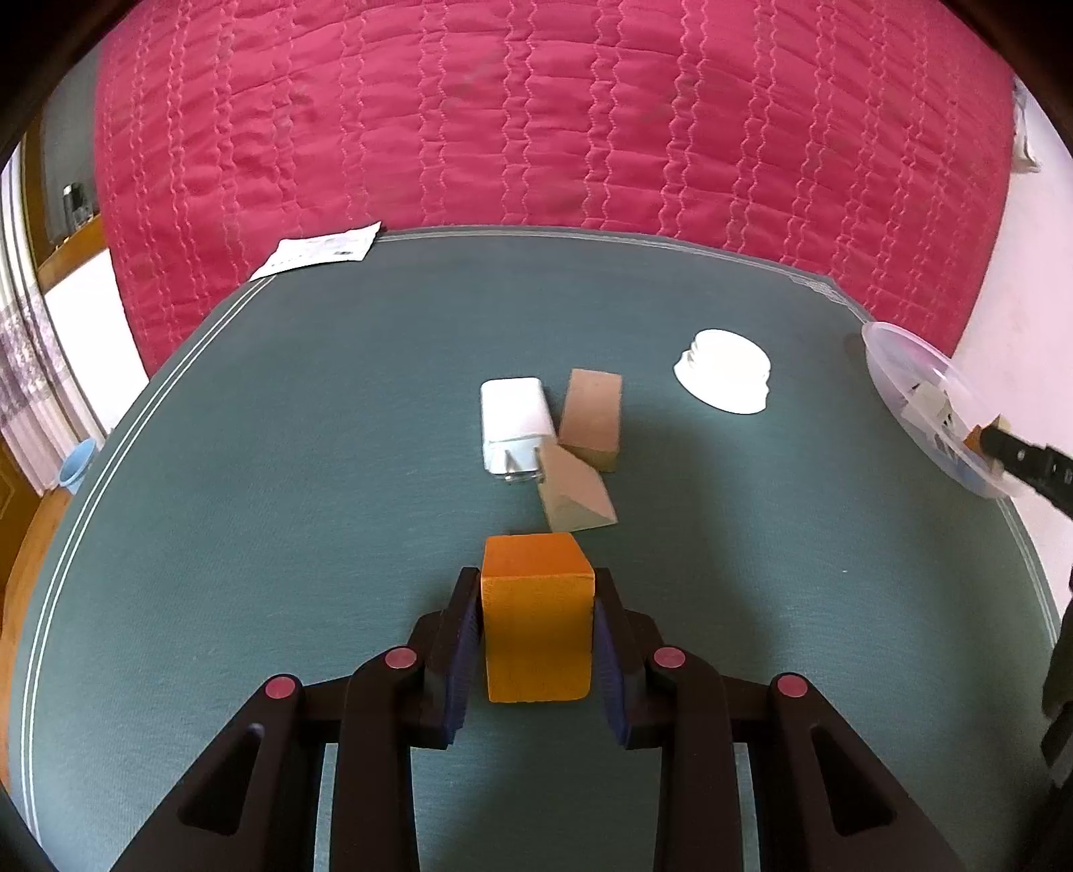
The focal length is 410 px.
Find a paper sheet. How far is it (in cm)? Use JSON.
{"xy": [316, 250], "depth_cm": 37.6}
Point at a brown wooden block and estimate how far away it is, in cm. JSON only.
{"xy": [591, 420], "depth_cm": 18.8}
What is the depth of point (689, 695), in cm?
6.3
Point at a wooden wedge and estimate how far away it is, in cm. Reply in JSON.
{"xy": [574, 494], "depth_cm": 15.3}
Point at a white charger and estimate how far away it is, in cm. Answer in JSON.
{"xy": [514, 426], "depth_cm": 17.2}
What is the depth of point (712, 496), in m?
0.180
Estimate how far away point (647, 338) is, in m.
0.270
